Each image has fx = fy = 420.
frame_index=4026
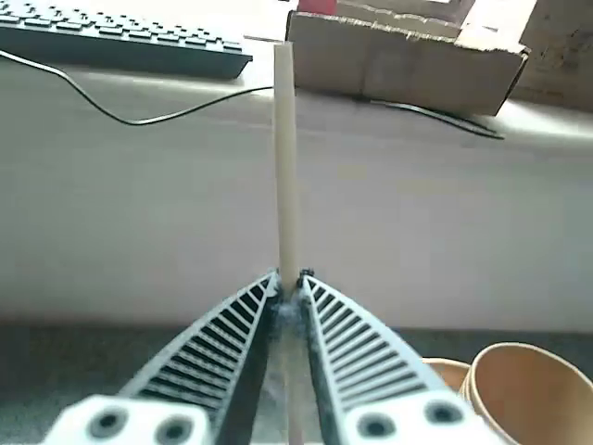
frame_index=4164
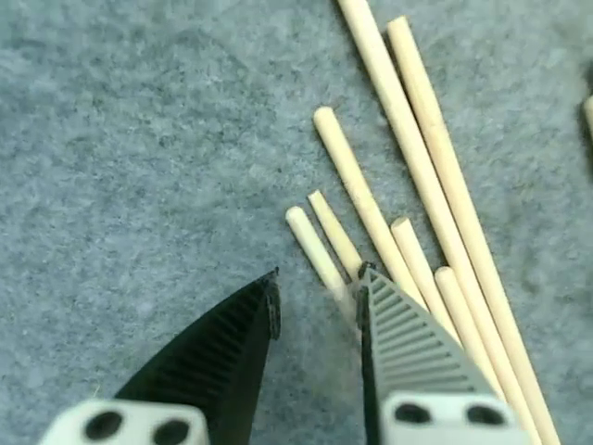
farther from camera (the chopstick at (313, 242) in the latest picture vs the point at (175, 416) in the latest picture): chopstick at (313, 242) in the latest picture
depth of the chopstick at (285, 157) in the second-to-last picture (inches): 5
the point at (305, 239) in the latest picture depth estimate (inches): 5
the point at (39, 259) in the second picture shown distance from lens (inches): 5
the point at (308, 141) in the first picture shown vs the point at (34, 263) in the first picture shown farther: point at (34, 263) in the first picture shown
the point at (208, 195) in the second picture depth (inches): 5
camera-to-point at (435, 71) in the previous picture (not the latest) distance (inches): 13
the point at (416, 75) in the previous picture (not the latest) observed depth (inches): 13
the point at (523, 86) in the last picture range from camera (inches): 4
